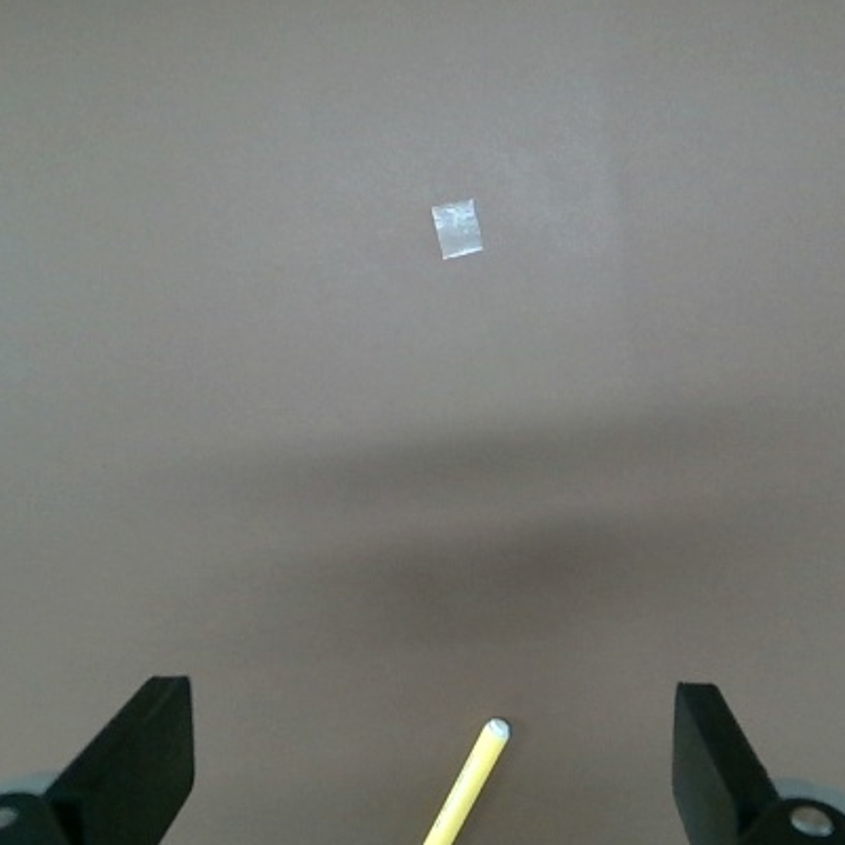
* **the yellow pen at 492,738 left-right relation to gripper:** Right.
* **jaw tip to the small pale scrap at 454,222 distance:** 34.1 cm.
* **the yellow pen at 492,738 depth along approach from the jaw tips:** 31.3 cm.
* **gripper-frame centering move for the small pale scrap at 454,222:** Left: 0.9 cm / up: 13.1 cm.
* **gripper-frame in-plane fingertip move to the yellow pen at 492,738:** Right: 1.3 cm / down: 17.6 cm.
